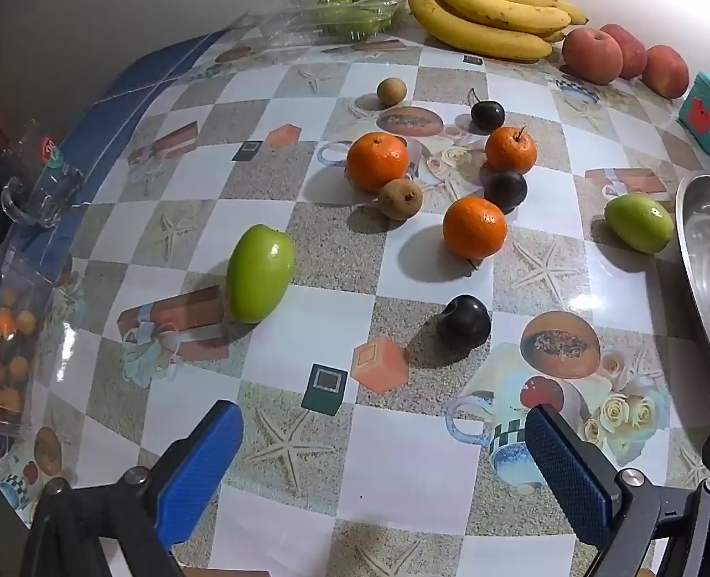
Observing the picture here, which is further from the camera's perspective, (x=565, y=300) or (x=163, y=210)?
(x=163, y=210)

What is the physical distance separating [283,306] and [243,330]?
0.093ft

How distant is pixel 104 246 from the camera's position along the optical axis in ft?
0.81

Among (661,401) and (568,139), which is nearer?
(661,401)

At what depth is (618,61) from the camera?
22.4cm

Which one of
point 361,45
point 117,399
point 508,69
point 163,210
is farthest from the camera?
point 361,45

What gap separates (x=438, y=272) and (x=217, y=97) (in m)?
0.30

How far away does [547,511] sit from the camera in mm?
129

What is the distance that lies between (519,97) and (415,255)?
20.2cm

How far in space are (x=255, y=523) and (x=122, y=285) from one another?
0.652ft

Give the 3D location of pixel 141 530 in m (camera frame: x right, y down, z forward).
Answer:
(-0.045, 0.048, 0.046)

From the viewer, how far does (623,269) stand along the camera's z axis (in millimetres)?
178

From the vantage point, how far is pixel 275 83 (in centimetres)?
29.7

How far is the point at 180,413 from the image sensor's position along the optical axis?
17.7 cm

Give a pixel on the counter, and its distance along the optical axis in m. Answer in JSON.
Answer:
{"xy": [409, 457], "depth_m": 0.153}

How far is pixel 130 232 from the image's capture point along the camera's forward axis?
0.806 feet

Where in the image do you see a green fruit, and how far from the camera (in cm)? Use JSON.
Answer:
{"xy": [259, 272], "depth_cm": 17.3}

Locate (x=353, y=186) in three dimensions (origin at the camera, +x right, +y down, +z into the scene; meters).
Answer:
(-0.002, -0.071, 0.229)

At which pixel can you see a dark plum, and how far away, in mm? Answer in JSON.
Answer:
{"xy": [465, 321], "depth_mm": 159}

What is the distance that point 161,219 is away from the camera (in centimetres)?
24.5
